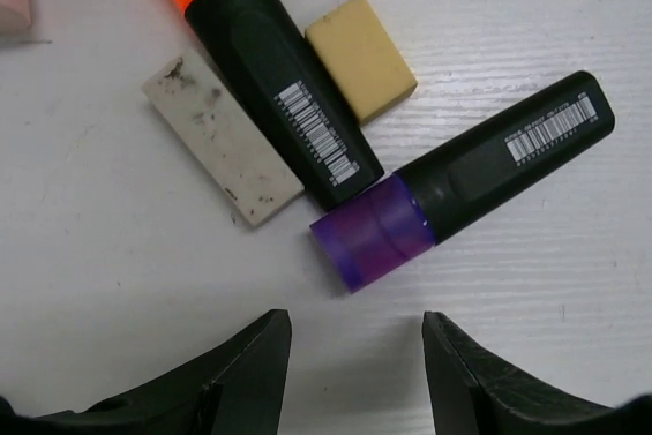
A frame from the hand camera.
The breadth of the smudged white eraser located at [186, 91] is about 0.8 inches.
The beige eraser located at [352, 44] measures 0.8 inches across.
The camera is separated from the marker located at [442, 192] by 5.5 inches.
